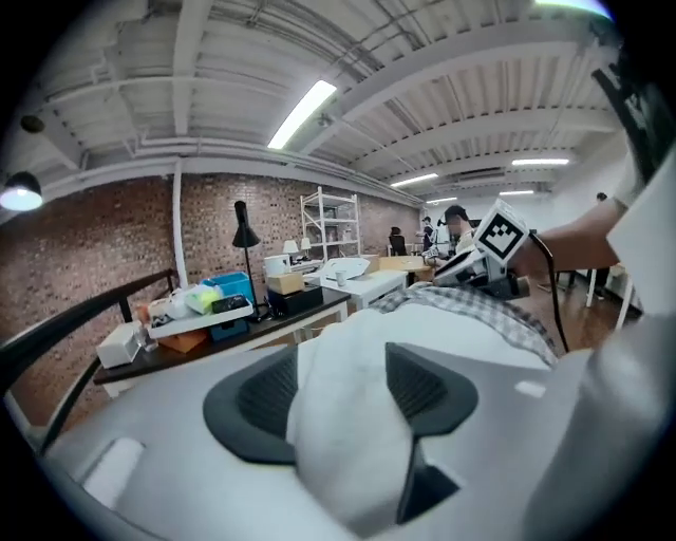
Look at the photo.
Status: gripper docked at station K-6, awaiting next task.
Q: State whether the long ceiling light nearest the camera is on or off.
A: Switched on
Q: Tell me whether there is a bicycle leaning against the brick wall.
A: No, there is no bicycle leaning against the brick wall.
Q: What is the true 3D distance from the point at <273, 328> to the spot at pixel <243, 199>? Reply in plain English.
A: Estimated: 8 ft.
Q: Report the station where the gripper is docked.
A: The gripper is docked at station K-6.
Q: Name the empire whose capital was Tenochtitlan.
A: The Aztec Empire
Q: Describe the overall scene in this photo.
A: A gripper with dark jaws is at a pale fabric surface in a large indoor workspace with a brick wall and a white beamed ceiling. Tables along the wall hold boxes, a black lamp and assorted items, and a white shelving unit stands further back. A few people are visible in the background, and an arm reaches in from the right beside a device with a black-and-white square marker.
Q: How far does the camera sit from the spot at pixel <243, 199>? Reply in plain English.
A: Roughly 8 ft.
